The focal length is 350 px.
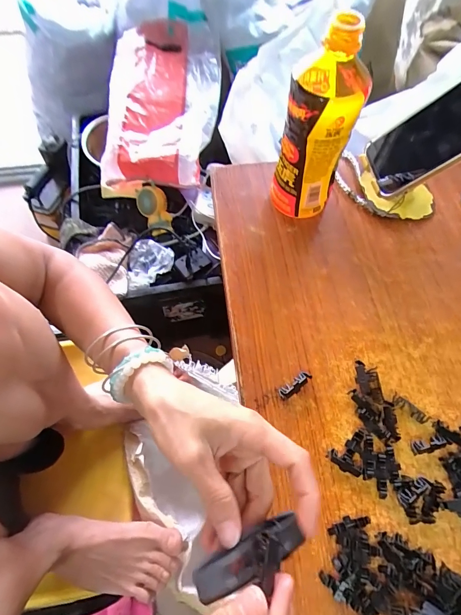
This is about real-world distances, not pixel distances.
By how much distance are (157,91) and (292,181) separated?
62.1cm

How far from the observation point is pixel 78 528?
406 millimetres

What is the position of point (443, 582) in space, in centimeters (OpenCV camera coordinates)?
(16.0, 20.7, 26.2)

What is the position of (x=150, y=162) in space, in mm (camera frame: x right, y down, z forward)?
(-172, -310, 748)

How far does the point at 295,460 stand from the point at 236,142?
0.461 metres

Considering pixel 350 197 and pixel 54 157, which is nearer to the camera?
pixel 350 197

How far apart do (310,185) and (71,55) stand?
1.005 m

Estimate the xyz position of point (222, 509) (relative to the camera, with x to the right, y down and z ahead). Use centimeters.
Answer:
(-0.5, 12.2, 21.1)

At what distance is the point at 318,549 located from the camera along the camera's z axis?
0.913ft

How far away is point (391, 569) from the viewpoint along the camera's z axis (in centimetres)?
26.8

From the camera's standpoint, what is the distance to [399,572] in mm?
267

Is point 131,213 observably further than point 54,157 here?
No

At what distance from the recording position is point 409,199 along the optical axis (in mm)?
436

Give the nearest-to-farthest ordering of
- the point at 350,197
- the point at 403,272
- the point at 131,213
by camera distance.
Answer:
the point at 403,272 → the point at 350,197 → the point at 131,213

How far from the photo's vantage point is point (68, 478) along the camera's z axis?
0.472 meters

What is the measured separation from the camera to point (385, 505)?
293 millimetres

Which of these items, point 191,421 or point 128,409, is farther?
point 128,409

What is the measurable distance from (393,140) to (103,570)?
59.9 centimetres

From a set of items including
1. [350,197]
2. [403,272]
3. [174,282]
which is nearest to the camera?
[403,272]

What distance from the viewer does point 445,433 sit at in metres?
0.313

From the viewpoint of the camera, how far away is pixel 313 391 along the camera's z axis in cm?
33.6

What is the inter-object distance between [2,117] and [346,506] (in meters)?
1.466

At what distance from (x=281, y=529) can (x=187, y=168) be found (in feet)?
2.361
